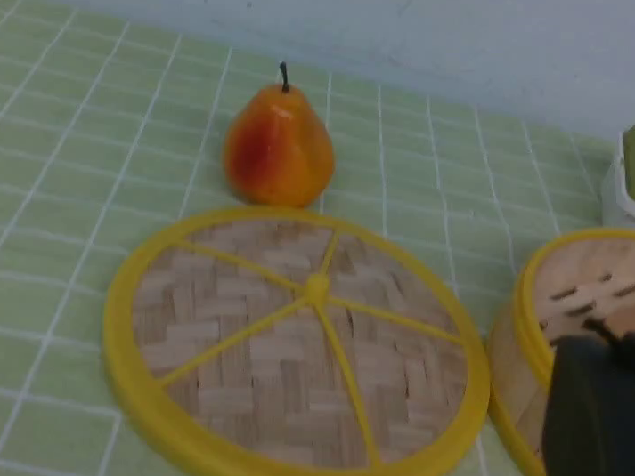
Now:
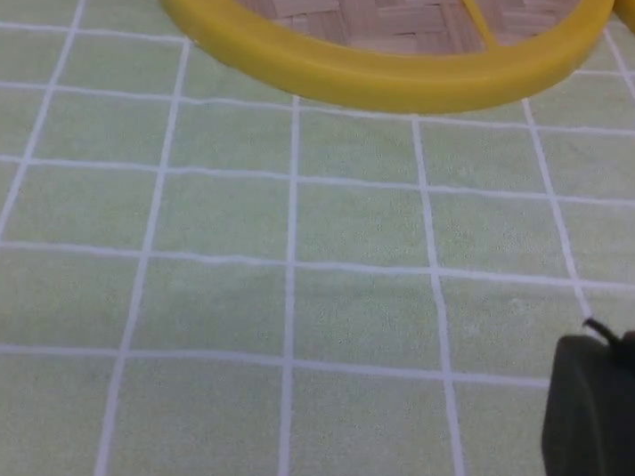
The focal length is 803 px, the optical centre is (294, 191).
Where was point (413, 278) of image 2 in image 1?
out of view
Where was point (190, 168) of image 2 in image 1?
out of view
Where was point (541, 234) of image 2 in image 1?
out of view
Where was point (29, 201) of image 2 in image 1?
out of view
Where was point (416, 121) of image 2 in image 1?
out of view
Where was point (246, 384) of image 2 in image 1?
out of view
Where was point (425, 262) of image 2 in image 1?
out of view
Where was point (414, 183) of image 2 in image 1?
out of view
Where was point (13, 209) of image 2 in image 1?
out of view
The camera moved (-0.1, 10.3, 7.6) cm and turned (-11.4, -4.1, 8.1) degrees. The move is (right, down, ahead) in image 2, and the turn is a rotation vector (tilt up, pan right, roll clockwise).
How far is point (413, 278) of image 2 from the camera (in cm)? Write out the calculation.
Match in image 1: out of view, so can't triangulate
Depth by eye ≈ 26.2 cm
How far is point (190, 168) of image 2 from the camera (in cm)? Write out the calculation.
Match in image 1: out of view, so can't triangulate
Depth by eye ≈ 28.8 cm
